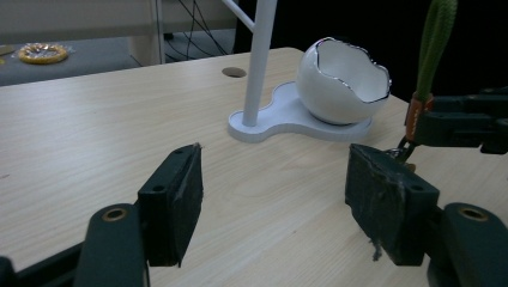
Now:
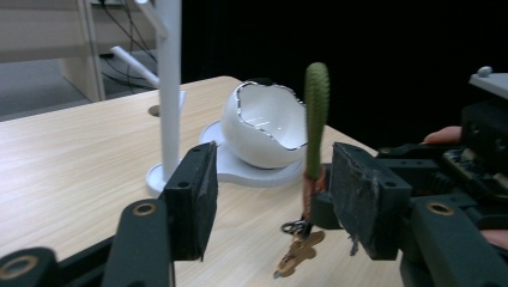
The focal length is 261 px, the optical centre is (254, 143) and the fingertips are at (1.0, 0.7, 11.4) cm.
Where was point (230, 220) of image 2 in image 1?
[303, 163]
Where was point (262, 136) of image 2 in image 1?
[340, 87]
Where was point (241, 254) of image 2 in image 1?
[315, 190]
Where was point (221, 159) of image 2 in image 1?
[292, 113]
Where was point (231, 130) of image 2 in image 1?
[307, 85]
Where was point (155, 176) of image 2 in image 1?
[235, 120]
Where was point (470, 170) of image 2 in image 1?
out of view
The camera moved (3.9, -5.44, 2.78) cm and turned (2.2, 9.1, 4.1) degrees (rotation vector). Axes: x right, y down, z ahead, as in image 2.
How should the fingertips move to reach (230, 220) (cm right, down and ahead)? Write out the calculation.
Same point in image 1: (303, 163)
Lens distortion: small
With the camera's turn undone = (303, 163) rotated by (-2.2, -9.1, -4.1) degrees = (263, 171)
Disparity in y = 171 − 220 = -49 px
Pixels from centre = 171 − 143 = 28 px
Depth = (focal length × move down − pixels from centre × move ahead) / disparity = (261 × (-5.44) − 28 × 2.78) / (-49) = (-1419.84 − 77.84) / (-49) = -1497.68 / (-49) = 30.6 cm
Right of the camera = (x − centre x) × depth / focal length = (230 − 254) × 30.6 / 261 = -2.8 cm
Down from the camera = (y − centre y) × depth / focal length = (220 − 143) × 30.6 / 261 = 9.0 cm
Offset = (right, down, depth) − fingertips = (-2.8, 9.0, 30.6) − (1.0, 0.7, 11.4) = (-3.8, 8.3, 19.2) cm
Is that point where the fingertips would close? no
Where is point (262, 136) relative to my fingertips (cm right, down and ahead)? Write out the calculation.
Same point in image 1: (340, 87)
Lens distortion: small
With the camera's turn undone = (340, 87) rotated by (-2.2, -9.1, -4.1) degrees = (292, 95)
Disparity in y = 95 − 136 = -41 px
Pixels from centre = 95 − 143 = -48 px
Depth = (focal length × move down − pixels from centre × move ahead) / disparity = (261 × (-5.44) − (-48) × 2.78) / (-41) = (-1419.84 − (-133.44)) / (-41) = -1286.4 / (-41) = 31.4 cm
Right of the camera = (x − centre x) × depth / focal length = (262 − 254) × 31.4 / 261 = 1.0 cm
Down from the camera = (y − centre y) × depth / focal length = (136 − 143) × 31.4 / 261 = -0.8 cm
Offset = (right, down, depth) − fingertips = (1.0, -0.8, 31.4) − (1.0, 0.7, 11.4) = (0.0, -1.5, 20.0) cm
Is that point where the fingertips would close? no
